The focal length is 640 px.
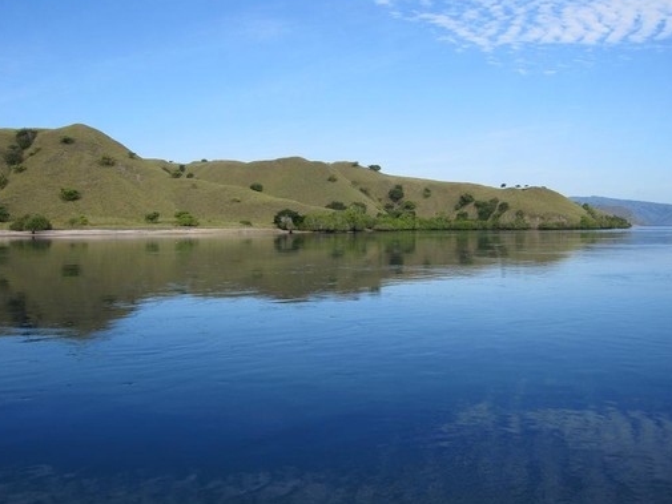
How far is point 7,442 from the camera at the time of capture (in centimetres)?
1387

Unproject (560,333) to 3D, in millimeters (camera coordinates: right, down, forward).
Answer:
(9285, 3356, 26335)

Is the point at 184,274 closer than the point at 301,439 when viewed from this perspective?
No

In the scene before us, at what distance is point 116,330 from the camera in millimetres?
26798

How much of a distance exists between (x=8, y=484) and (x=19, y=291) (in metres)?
31.5

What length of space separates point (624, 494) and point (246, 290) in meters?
32.0

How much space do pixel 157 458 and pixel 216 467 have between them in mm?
1351

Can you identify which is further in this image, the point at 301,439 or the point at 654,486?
the point at 301,439

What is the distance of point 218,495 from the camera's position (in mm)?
11248

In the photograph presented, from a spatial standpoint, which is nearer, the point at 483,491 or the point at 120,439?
the point at 483,491

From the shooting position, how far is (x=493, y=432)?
14.2 m

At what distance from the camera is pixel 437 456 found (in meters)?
12.9

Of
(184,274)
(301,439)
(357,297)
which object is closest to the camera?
(301,439)

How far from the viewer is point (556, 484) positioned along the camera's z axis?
1157cm

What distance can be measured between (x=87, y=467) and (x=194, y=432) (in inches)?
97.9

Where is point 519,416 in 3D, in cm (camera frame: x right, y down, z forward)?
(440, 395, 1530)

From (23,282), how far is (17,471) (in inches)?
1444

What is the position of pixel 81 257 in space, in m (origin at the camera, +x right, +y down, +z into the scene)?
(-29.55, 0.63, 74.48)

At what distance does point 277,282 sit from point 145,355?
24.0 metres

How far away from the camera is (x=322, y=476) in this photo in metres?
12.0

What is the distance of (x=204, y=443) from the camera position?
13666 millimetres

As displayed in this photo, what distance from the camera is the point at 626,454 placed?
1297 centimetres

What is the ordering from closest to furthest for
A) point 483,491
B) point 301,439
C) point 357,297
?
point 483,491
point 301,439
point 357,297
